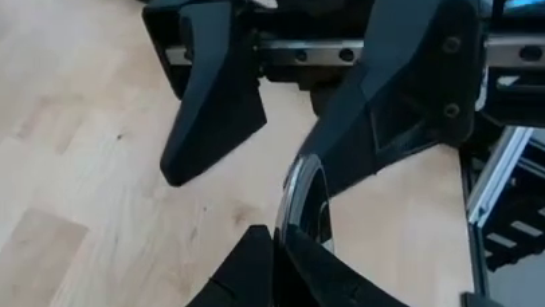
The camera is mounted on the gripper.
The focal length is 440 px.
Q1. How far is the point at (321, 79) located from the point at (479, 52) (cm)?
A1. 6.8 centimeters.

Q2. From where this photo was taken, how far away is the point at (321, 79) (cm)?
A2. 19.9 centimeters.

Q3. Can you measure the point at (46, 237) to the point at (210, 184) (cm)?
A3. 14.7 centimeters.

